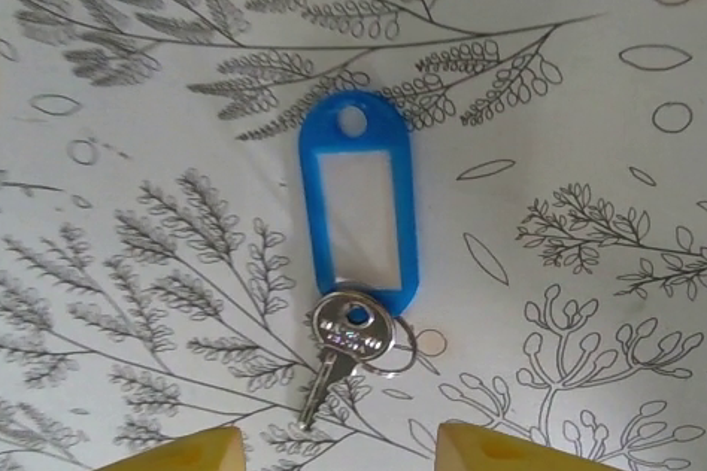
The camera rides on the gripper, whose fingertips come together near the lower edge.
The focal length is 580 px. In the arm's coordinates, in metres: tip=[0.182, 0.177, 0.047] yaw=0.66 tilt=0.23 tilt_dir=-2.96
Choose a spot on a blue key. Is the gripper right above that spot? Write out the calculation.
Blue key: at (355, 210)
Going straight down, the gripper lands at: (372, 343)
Gap right in the picture: about -0.004 m
Gap up in the picture: about 0.029 m
Picture right, in the arm's axes = (cos(yaw), sin(yaw)) = (cos(0.66), sin(0.66)) = (0.790, 0.613)
Picture up, in the arm's axes = (-sin(yaw), cos(yaw)) = (-0.613, 0.790)
Move = gap right * picture right + gap up * picture up = -0.004 * (0.790, 0.613) + 0.029 * (-0.613, 0.790) = (-0.021, 0.020) m
New position = tip + move = (0.182, 0.177) + (-0.021, 0.020) = (0.161, 0.197) m
Distance to move = sqrt((-0.021)^2 + 0.020^2) = 0.029 m
Lined up (within 0.02 m)? 0.029 >= 0.02, so no
